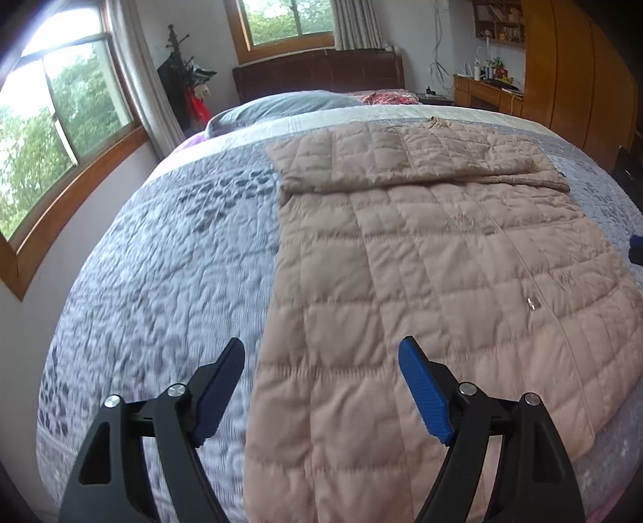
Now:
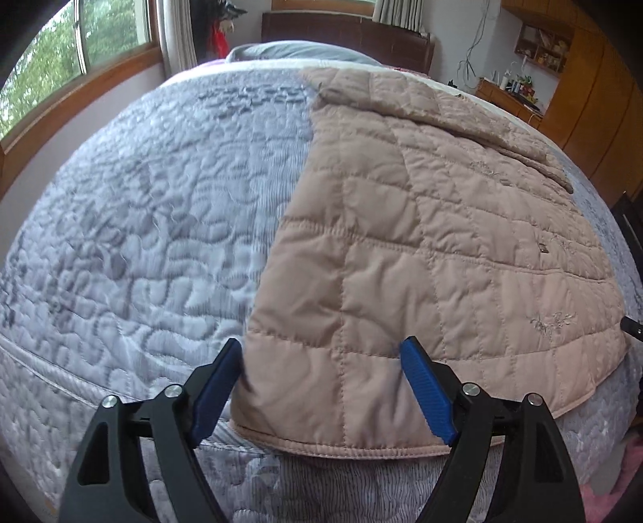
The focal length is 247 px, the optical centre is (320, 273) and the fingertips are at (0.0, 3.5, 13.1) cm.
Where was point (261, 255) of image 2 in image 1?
[248, 394]
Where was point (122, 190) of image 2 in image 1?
[132, 324]
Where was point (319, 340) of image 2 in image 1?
[294, 463]
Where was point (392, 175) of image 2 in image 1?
[353, 289]
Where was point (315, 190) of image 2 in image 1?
[279, 332]
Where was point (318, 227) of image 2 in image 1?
[286, 371]
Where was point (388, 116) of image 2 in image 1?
[353, 193]
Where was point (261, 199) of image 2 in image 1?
[242, 335]
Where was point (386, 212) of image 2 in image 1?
[346, 342]
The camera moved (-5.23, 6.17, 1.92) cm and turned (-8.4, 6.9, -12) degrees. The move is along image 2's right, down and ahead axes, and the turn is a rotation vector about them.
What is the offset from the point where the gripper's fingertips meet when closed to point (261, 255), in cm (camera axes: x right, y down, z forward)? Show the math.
Same point in image 1: (248, 394)
Lens distortion: too large to triangulate
Depth by eye ≈ 15.1 cm
Right of the camera = (x - centre x) · depth / focal length = (261 - 320) · 15.1 / 247 = -3.6 cm
Down from the camera = (y - centre y) · depth / focal length = (255 - 273) · 15.1 / 247 = -1.1 cm
Offset = (right, down, depth) - fingertips = (-3.6, -1.1, 15.1) - (0.0, 3.5, 13.1) = (-3.6, -4.6, 2.0) cm
If I closed now, would that point be between the fingertips? no
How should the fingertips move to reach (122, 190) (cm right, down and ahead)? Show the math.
Same point in image 1: (132, 324)
Lens distortion: too large to triangulate
Depth by eye ≈ 17.8 cm
Right of the camera ≈ -20.0 cm
Down from the camera ≈ -8.4 cm
Offset = (right, down, depth) - fingertips = (-20.0, -8.4, 17.8) - (0.0, 3.5, 13.1) = (-20.0, -11.9, 4.7) cm
If I closed now, would that point be between the fingertips? no
